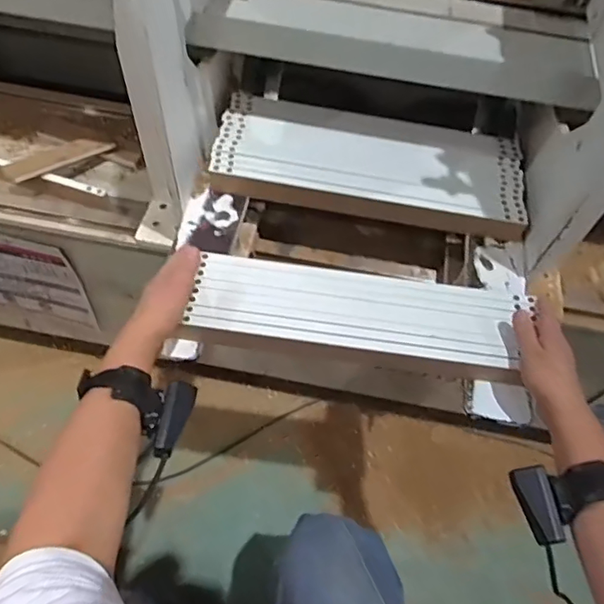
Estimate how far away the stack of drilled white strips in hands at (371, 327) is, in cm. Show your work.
Opposite edges: (189, 298), (516, 342)
Physical span ≈ 38.1 cm
Span in pixels = √((516 − 189)² + (342 − 298)²) = 330 px
Focal length ≈ 530 px
Distance = focal length × physical span / span in pixels = 530 × 38.1 / 330 = 61.2 cm
